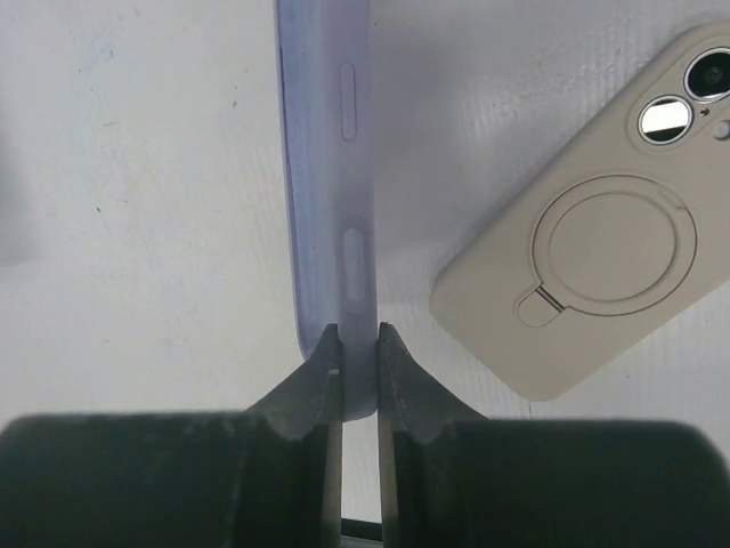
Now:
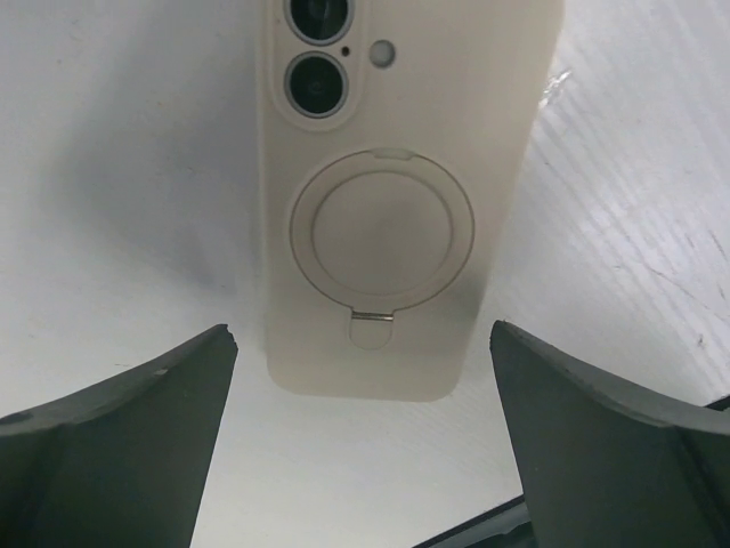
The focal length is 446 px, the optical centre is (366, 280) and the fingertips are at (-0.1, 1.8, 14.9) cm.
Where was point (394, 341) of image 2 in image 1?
[546, 329]
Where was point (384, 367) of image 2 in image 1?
[520, 344]
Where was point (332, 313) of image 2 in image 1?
[524, 277]
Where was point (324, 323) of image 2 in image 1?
[511, 280]
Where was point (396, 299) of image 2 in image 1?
[575, 299]
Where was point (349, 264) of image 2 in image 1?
[570, 250]
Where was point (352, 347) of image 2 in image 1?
[512, 313]
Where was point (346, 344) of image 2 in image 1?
[510, 307]
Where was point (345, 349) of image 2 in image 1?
[505, 311]
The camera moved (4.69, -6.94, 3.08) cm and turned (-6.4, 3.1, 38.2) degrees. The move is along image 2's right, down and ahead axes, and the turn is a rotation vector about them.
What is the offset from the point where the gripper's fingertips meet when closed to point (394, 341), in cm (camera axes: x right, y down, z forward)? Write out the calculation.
Match in image 1: (546, 329)
Lens distortion: small
Corrected for the turn = (546, 329) rotated by (6.4, -3.1, -38.2) degrees = (498, 170)
Disparity in y = 170 - 341 = -171 px
Pixels from centre = 170 - 280 = -110 px
Depth = (focal length * move down - pixels from centre * move ahead) / disparity = (446 * (-6.94) - (-110) * 3.08) / (-171) = (-3095.24 - (-338.8)) / (-171) = -2756.44 / (-171) = 16.1 cm
Right of the camera = (x - centre x) * depth / focal length = (394 - 366) * 16.1 / 446 = 1.0 cm
Down from the camera = (y - centre y) * depth / focal length = (341 - 280) * 16.1 / 446 = 2.2 cm
From the fingertips = (right, down, depth) - fingertips = (1.0, 2.2, 16.1) - (-0.1, 1.8, 14.9) = (1.1, 0.4, 1.2) cm
Between the fingers? maybe
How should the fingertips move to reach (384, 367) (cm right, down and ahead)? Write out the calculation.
Match in image 1: (520, 344)
Lens distortion: small
Corrected for the turn = (520, 344) rotated by (6.4, -3.1, -38.2) degrees = (486, 197)
Disparity in y = 197 - 367 = -170 px
Pixels from centre = 197 - 280 = -83 px
Depth = (focal length * move down - pixels from centre * move ahead) / disparity = (446 * (-6.94) - (-83) * 3.08) / (-170) = (-3095.24 - (-255.64)) / (-170) = -2839.6 / (-170) = 16.7 cm
Right of the camera = (x - centre x) * depth / focal length = (384 - 366) * 16.7 / 446 = 0.7 cm
Down from the camera = (y - centre y) * depth / focal length = (367 - 280) * 16.7 / 446 = 3.3 cm
From the fingertips = (right, down, depth) - fingertips = (0.7, 3.3, 16.7) - (-0.1, 1.8, 14.9) = (0.8, 1.5, 1.8) cm
Between the fingers? no
